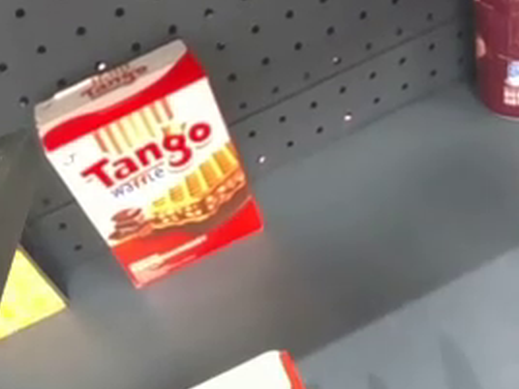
The cracker box near (x=140, y=148) would linger in the frame longest under a pan in which direction, right or left?
left
To make the centring error on the cracker box near (x=140, y=148) worse, should the camera be rotated right or left?
right
